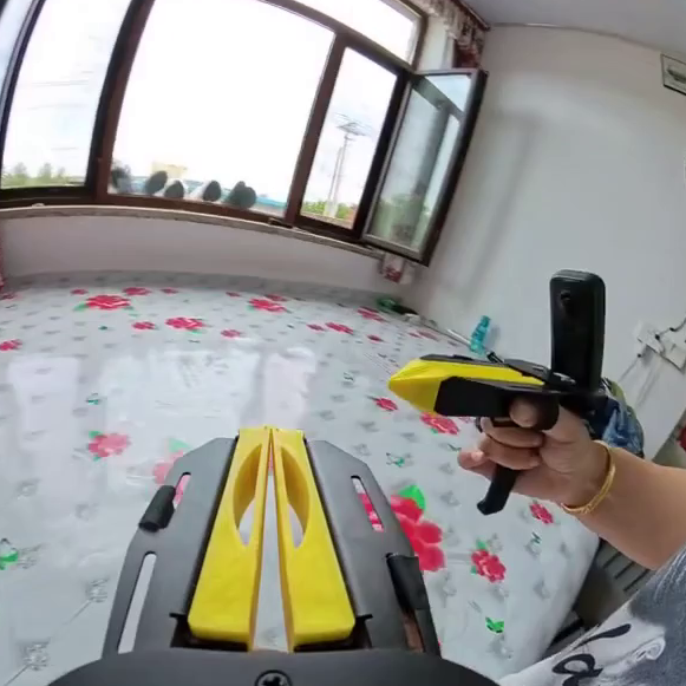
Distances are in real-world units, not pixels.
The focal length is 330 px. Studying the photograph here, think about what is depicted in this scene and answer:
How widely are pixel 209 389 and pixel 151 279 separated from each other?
1127mm

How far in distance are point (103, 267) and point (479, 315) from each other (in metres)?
2.269

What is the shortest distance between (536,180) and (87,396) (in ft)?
8.176

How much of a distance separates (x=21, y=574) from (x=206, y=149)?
2.091 metres

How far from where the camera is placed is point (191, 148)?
164.9 cm

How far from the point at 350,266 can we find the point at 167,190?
126.0 cm

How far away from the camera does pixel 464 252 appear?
2268 millimetres

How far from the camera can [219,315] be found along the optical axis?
4.310 feet

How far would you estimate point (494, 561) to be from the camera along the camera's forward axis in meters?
0.507

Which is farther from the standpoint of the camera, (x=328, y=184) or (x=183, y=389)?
(x=328, y=184)

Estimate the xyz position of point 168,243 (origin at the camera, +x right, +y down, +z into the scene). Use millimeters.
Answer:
(-881, -563, 1581)

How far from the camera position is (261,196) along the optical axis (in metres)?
2.014

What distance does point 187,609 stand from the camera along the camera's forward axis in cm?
4.7

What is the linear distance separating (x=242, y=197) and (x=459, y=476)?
193.5 cm

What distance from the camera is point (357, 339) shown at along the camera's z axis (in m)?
1.545

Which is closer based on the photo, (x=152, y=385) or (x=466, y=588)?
(x=466, y=588)

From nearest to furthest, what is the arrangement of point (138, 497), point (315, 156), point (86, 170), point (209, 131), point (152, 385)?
point (138, 497) → point (152, 385) → point (86, 170) → point (209, 131) → point (315, 156)

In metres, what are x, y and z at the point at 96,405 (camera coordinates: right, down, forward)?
(-0.527, 0.110, 0.576)

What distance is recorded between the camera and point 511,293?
6.694 ft

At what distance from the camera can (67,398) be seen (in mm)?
562

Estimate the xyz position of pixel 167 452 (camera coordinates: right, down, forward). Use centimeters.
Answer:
(-31.9, 19.0, 52.2)

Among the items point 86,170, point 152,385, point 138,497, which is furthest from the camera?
point 86,170

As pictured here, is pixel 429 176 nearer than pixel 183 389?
No
